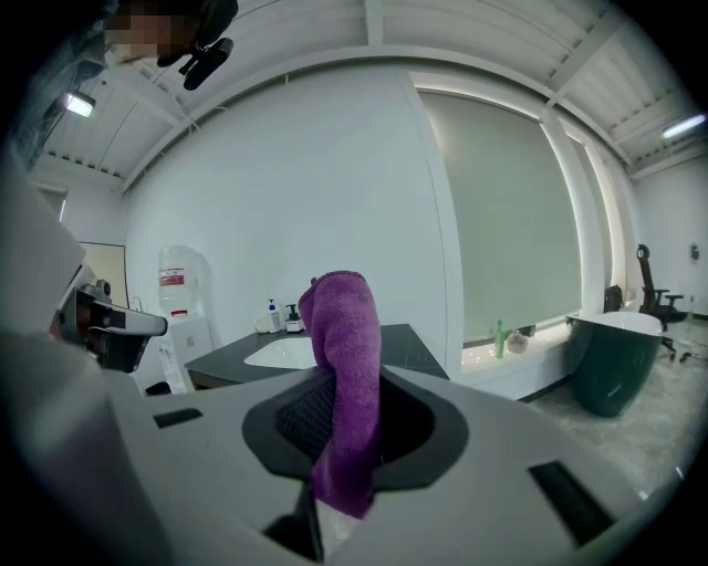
For the point at (x=354, y=353) and the point at (x=240, y=380), whose distance to the camera is larger?
The point at (x=240, y=380).

How far is the point at (x=445, y=367) from where the picture was taken? Report lengths in inches.
30.9 inches.

Which of the point at (x=239, y=148) and the cloth is the camera farther from?
The point at (x=239, y=148).

